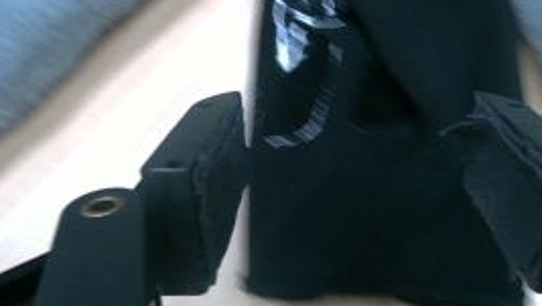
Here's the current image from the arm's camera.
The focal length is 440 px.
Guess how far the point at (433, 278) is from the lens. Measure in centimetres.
about 12.8cm
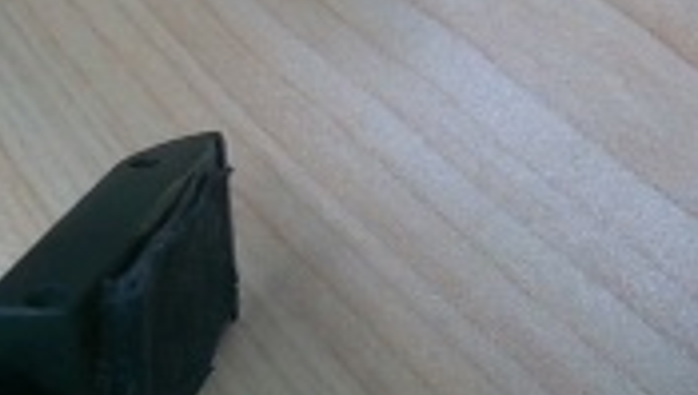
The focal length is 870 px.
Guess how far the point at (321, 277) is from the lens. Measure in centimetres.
about 10.9cm
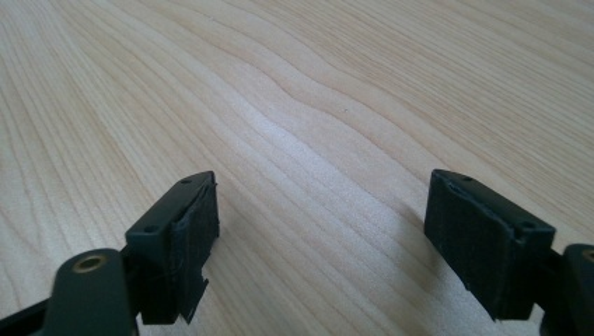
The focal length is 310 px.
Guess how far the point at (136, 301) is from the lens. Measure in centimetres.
about 5.8cm
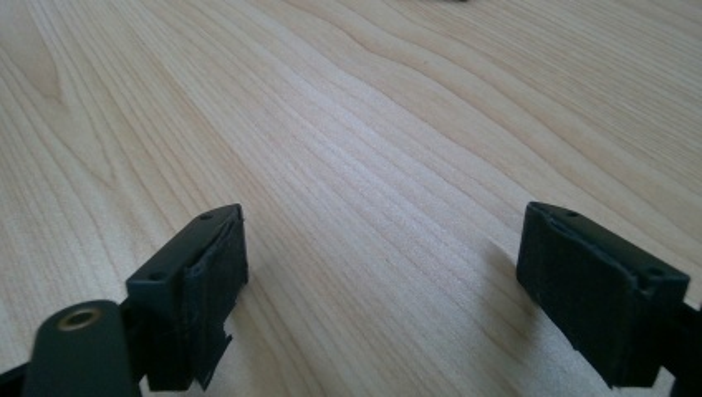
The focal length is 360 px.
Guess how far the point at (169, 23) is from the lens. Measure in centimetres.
about 15.8cm
